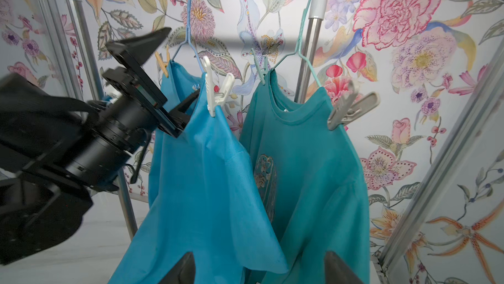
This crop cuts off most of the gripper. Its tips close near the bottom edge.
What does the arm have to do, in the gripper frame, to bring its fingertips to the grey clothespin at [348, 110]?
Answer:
Right 0.085 m, up 0.046 m and forward 0.117 m
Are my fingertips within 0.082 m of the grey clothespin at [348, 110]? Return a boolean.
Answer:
False
